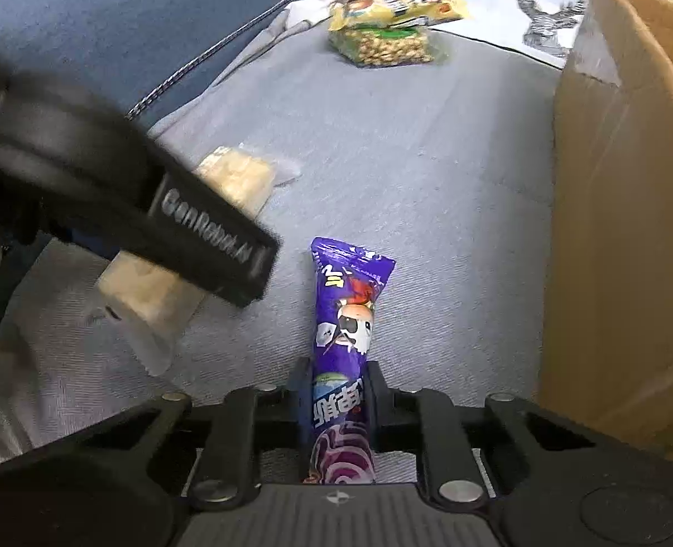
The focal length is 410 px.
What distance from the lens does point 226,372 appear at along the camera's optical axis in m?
0.18

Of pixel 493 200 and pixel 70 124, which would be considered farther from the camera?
pixel 493 200

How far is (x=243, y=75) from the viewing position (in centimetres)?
32.1

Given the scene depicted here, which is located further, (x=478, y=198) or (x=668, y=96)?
(x=478, y=198)

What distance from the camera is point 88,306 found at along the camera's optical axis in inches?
7.18

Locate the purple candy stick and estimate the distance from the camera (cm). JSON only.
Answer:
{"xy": [344, 345], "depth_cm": 13.8}

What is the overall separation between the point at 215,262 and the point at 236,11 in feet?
0.94

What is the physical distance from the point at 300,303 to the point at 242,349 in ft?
0.12

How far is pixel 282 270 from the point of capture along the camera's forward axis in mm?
208

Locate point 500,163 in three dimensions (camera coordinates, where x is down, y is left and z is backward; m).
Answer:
(-0.073, -0.108, -0.254)

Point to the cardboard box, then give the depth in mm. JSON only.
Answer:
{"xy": [639, 255], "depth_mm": 106}

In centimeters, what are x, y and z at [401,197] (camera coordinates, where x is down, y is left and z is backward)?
(-4.4, -3.7, -23.6)

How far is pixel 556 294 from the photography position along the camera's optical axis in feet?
0.61

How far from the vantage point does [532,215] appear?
0.23 m

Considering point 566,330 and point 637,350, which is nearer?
point 637,350

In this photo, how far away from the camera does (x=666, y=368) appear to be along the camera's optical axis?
7.6cm

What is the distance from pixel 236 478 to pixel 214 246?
0.226 feet

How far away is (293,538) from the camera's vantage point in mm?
48

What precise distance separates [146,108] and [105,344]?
164 mm
